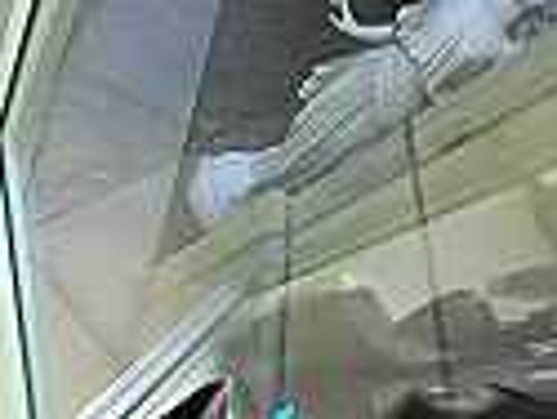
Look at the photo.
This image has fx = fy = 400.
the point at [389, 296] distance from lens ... 9.4 inches
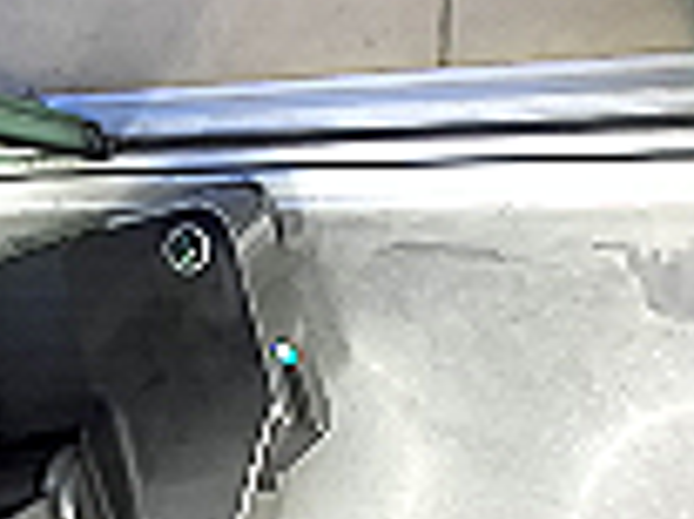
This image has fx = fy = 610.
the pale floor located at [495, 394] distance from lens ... 35.0 inches
